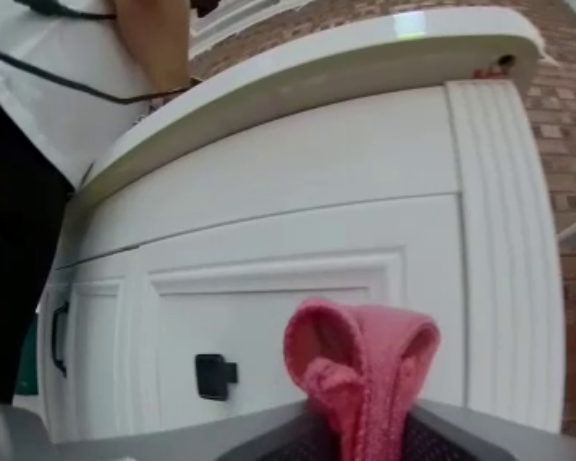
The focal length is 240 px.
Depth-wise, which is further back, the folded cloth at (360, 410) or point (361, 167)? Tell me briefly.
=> Comparing point (361, 167) and the folded cloth at (360, 410), the more distant object is point (361, 167).
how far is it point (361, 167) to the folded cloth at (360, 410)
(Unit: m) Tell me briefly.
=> Taking depth into account, point (361, 167) and the folded cloth at (360, 410) are 0.133 metres apart.
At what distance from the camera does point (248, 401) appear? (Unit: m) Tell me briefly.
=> Point (248, 401) lies at roughly 0.141 metres from the camera.
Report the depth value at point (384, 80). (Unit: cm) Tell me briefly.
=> Point (384, 80) has a depth from the camera of 15.6 centimetres.
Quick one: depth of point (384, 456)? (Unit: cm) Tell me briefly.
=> The distance between the lens and point (384, 456) is 6.3 centimetres.
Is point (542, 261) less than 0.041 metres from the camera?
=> No.
